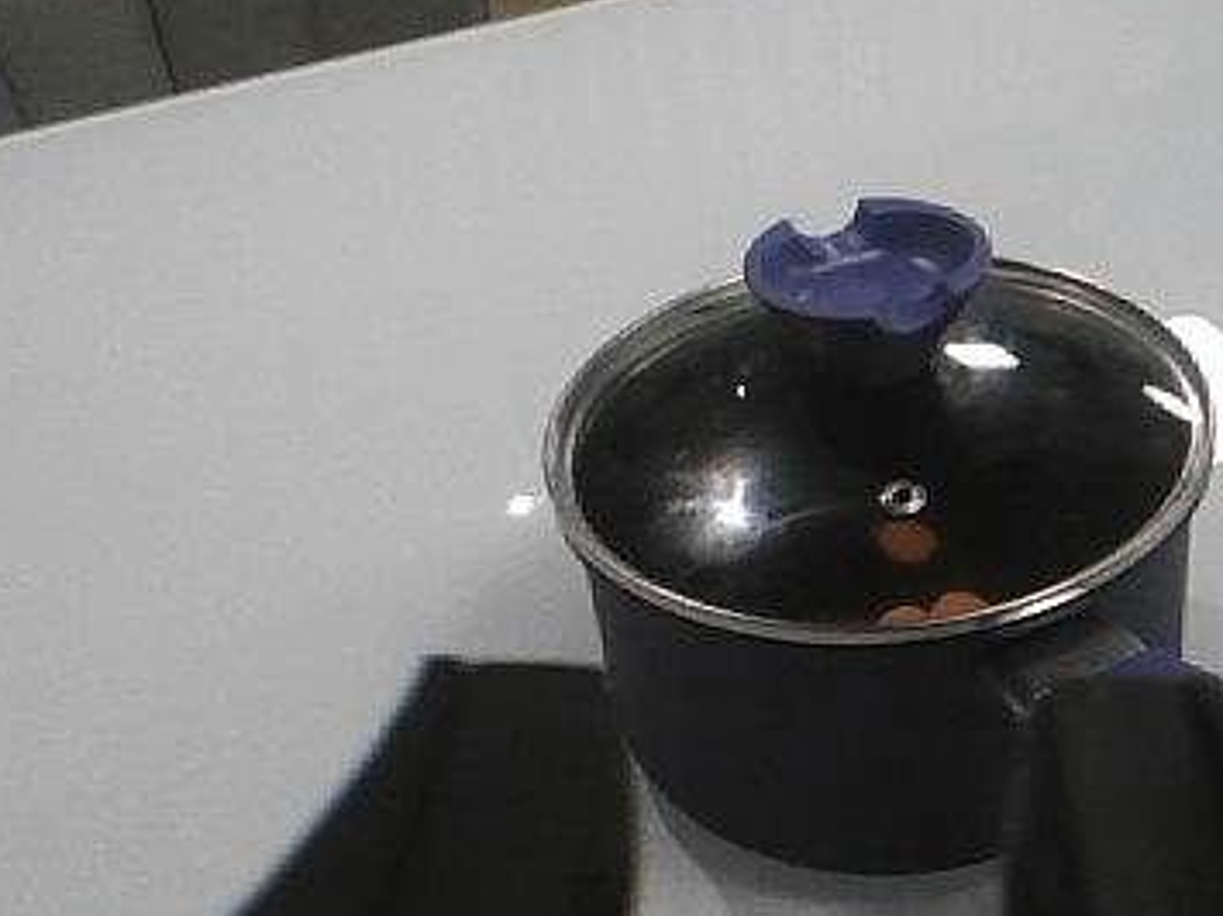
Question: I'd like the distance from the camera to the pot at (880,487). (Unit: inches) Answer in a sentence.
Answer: The camera is separated from the pot at (880,487) by 15.9 in.

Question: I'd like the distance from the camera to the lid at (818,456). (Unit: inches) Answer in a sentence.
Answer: The camera is separated from the lid at (818,456) by 16.5 in.

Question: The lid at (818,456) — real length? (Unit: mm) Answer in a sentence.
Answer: Physically, the lid at (818,456) is about 169 mm in length.

